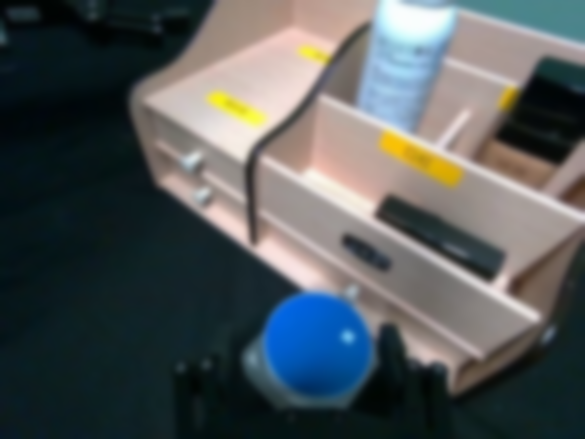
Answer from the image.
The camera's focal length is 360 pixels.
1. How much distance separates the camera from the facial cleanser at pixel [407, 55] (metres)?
0.186
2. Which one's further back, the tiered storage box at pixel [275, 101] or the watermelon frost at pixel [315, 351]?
tiered storage box
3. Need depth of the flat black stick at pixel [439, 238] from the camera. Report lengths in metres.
0.209
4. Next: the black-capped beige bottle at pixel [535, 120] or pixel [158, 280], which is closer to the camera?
black-capped beige bottle at pixel [535, 120]
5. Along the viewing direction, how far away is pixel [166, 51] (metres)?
0.470
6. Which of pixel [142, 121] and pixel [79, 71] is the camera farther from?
pixel [79, 71]
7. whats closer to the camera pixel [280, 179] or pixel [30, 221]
pixel [280, 179]
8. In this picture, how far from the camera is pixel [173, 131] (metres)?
0.256
